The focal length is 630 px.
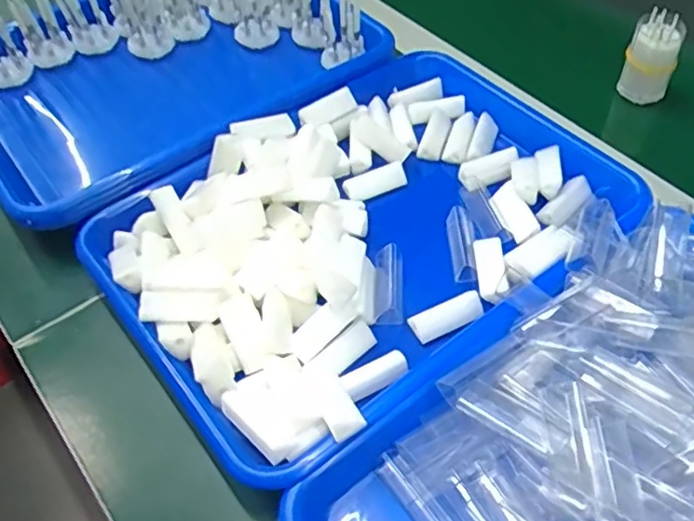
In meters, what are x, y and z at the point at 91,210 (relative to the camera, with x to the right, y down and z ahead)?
(-0.173, -0.033, 0.444)

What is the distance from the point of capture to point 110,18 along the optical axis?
60.0cm

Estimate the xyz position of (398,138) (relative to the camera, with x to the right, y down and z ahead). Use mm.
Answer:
(42, -97, 508)

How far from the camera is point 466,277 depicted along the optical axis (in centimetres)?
40.7

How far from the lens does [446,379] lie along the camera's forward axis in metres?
0.335

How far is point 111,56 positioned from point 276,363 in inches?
14.54

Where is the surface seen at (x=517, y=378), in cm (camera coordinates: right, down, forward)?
(9.5, 6.6, 33.8)

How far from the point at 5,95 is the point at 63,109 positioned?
5.8 cm

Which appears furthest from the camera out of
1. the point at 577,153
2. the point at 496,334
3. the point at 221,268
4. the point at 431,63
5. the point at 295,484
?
the point at 431,63

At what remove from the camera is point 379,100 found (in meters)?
0.518

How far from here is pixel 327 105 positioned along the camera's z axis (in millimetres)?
491

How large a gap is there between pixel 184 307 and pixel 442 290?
0.164 metres

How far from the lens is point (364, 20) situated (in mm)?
536

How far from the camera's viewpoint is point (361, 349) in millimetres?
381

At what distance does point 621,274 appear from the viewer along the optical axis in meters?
0.342

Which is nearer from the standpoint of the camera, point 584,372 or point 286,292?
point 584,372

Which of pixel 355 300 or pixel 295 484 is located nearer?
pixel 295 484

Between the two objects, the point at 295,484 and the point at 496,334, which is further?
the point at 496,334

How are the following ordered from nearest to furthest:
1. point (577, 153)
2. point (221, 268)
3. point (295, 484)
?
point (295, 484)
point (221, 268)
point (577, 153)

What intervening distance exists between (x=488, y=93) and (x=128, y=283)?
12.15 inches

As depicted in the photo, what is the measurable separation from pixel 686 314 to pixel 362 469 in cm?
19.6

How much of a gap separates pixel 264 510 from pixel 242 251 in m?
0.155

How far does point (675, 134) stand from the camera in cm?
55.8
